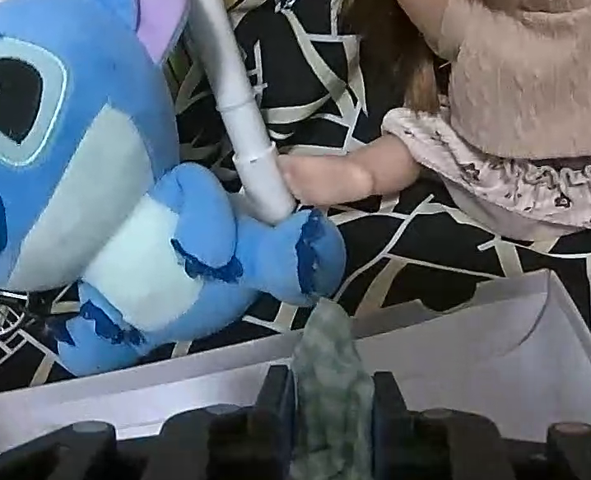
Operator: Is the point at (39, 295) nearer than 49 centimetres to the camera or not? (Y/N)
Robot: Y
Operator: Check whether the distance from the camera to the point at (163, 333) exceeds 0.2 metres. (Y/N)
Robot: Y
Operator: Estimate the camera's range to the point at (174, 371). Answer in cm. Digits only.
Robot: 22.3
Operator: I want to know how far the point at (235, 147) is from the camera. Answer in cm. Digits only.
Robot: 32.3
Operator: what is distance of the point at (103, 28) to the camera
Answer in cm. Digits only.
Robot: 22.2
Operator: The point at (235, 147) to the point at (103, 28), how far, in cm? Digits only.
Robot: 11.5
